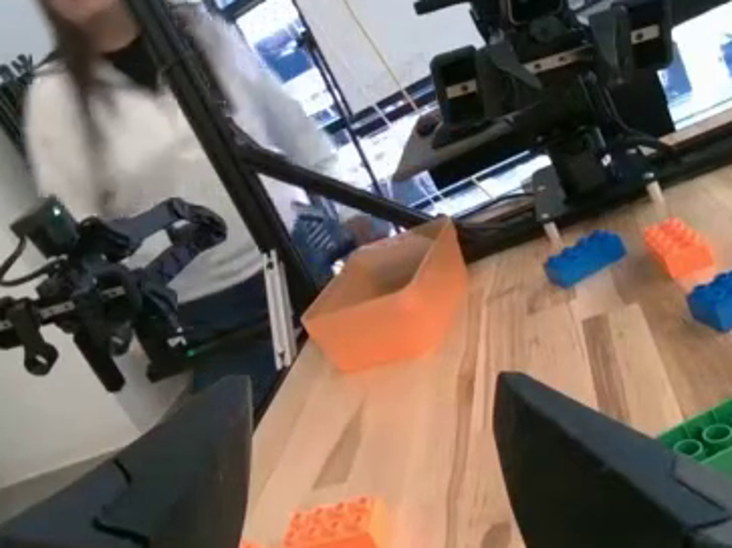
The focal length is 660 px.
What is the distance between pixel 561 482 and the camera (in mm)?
83

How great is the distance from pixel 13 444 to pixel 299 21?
255.4 cm

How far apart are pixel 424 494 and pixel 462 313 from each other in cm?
25.9

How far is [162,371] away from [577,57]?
2.232 feet

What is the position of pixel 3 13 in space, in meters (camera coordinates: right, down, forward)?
(-1.675, -1.206, 2.908)

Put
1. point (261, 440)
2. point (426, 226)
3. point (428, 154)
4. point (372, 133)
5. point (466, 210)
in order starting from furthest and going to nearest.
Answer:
point (372, 133) > point (428, 154) > point (466, 210) > point (426, 226) > point (261, 440)

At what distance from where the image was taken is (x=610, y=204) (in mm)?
706

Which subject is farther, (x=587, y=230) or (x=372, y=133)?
(x=372, y=133)

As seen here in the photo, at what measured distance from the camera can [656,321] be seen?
0.480 metres

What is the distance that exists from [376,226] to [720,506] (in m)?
0.768

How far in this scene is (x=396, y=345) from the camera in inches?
23.99

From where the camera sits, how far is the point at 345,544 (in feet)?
1.274

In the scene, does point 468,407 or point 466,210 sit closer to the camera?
point 468,407

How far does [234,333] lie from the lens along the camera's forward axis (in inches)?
35.56

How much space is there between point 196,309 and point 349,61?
2647 mm

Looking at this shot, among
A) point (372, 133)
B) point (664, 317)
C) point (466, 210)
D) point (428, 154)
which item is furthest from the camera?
point (372, 133)

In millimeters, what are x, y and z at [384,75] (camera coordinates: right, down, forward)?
(85, -997, 3327)

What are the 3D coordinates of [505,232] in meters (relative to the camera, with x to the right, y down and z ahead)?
(0.155, -0.046, 0.749)

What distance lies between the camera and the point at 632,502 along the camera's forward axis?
0.069m

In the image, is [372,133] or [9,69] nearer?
[9,69]

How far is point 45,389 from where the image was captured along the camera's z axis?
9.526ft

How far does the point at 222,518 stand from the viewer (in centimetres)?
8.3

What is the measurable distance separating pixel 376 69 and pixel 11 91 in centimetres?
170.2
